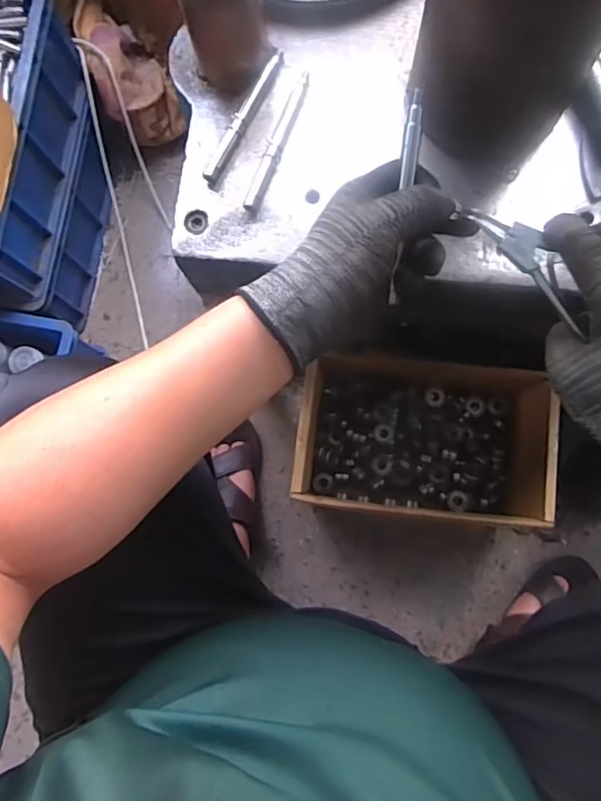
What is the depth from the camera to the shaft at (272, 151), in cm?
47.9
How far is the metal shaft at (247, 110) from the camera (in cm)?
48.4
